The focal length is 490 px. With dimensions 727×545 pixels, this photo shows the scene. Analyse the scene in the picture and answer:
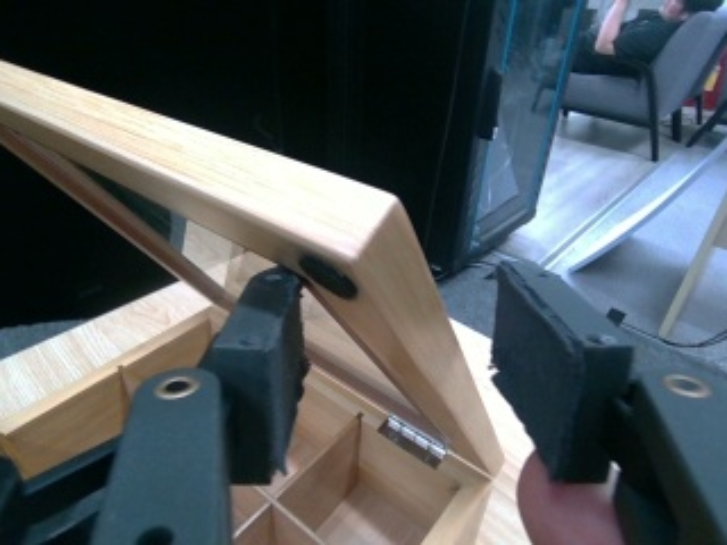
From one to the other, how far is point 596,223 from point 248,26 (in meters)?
1.611

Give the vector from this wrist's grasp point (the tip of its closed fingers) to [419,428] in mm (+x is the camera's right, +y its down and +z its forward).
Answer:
(23, 79, 164)

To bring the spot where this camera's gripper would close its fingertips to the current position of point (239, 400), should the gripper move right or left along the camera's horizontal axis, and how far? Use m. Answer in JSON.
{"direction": "left", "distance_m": 0.027}

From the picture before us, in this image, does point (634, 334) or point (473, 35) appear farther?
point (634, 334)

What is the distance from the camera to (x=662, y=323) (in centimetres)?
149.1

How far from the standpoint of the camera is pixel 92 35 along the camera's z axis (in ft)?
2.926

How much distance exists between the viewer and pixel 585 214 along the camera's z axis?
215.1 cm

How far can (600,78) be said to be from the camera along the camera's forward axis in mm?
2430

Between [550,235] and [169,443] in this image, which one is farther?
[550,235]

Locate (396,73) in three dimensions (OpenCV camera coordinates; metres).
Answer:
(0.088, -0.527, 1.307)

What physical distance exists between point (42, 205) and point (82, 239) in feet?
0.391

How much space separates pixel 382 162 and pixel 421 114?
19.9cm

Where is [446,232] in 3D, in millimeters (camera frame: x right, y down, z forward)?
(251, -120, 1499)

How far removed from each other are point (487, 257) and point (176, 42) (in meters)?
1.223

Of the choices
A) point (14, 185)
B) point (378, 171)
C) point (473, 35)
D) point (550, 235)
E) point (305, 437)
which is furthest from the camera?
point (550, 235)

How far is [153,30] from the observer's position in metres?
0.972

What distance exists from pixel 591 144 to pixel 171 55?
259.9 centimetres

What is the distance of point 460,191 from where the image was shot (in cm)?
140.1

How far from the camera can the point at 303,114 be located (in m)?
1.365

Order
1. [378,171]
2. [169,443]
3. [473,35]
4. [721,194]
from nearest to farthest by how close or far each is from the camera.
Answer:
1. [169,443]
2. [473,35]
3. [378,171]
4. [721,194]

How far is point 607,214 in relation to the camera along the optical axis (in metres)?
2.154

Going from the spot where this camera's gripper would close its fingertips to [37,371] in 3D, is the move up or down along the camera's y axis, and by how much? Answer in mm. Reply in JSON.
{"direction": "down", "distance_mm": 74}

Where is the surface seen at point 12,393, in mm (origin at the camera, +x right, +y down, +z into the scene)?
(-279, 97, 387)

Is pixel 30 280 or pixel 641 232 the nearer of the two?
pixel 30 280

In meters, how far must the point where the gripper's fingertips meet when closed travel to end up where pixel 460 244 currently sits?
1.462

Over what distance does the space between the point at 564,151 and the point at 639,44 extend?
62.4cm

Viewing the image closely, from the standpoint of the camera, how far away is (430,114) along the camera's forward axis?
4.281 feet
